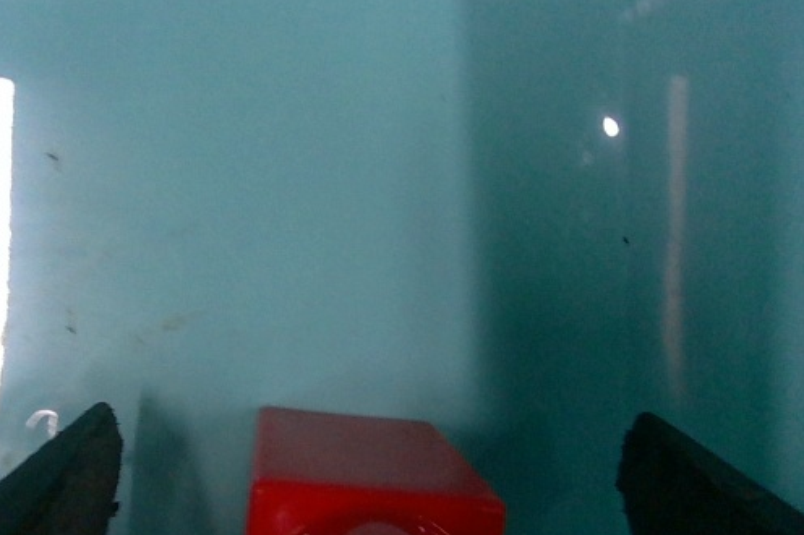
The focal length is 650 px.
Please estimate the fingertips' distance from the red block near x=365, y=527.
~2.5 cm
